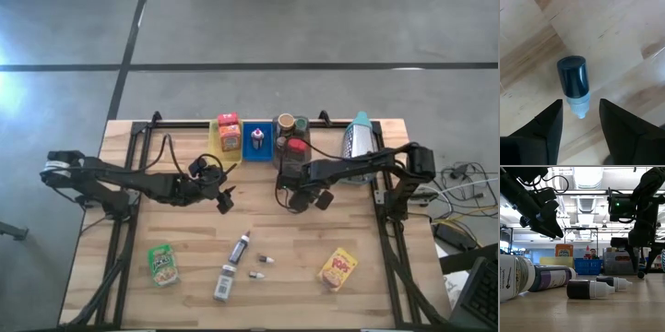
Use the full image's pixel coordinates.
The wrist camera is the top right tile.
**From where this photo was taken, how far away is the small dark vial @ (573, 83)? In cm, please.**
9.3

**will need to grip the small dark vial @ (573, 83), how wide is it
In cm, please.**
1.7

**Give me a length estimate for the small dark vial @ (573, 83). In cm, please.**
4.6

